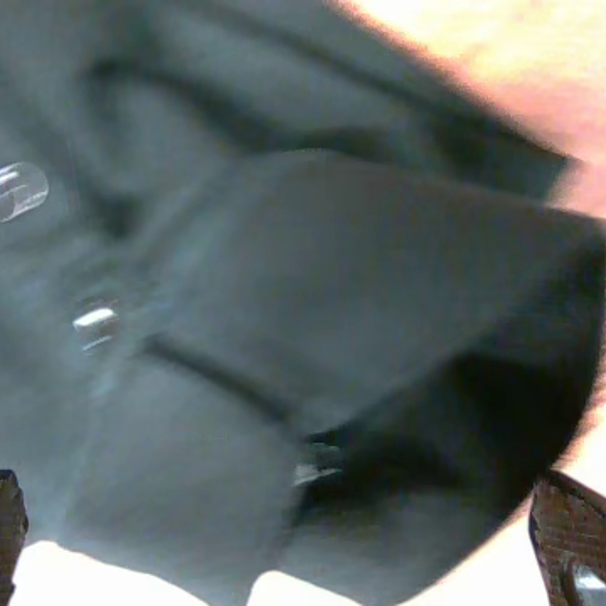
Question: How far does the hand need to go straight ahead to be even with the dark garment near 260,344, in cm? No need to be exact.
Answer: 9 centimetres forward.

